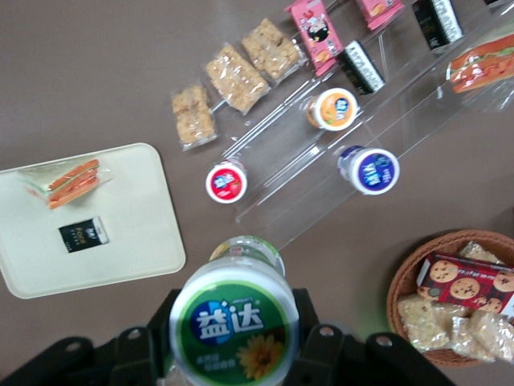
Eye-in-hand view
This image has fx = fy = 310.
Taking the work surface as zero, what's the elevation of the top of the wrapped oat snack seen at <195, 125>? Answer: Its top is 5.7 cm up.
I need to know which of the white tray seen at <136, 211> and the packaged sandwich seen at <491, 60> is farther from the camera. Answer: The white tray, by depth.
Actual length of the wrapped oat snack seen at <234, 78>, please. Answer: Around 10.6 cm long.
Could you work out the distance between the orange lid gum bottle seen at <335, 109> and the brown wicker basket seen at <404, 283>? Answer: It's about 40.2 cm.
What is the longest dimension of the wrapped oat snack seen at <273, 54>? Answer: Best guess, 10.1 cm.
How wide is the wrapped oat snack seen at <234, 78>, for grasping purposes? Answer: Somewhere near 7.2 cm.
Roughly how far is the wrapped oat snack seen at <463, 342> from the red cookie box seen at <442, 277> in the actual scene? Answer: They're about 14.3 cm apart.
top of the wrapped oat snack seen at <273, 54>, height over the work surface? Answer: Its top is 6.1 cm up.
